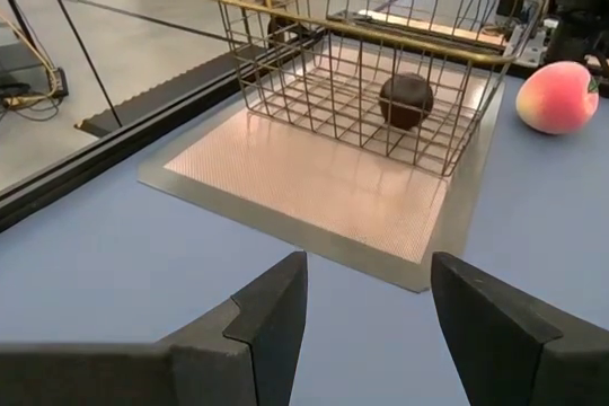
If the arm on the image's left takes whichever of the two is further left, which does it take, the peach or the ball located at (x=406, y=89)? the ball
Would the ball have to shift right in the image to move horizontally toward the peach? yes
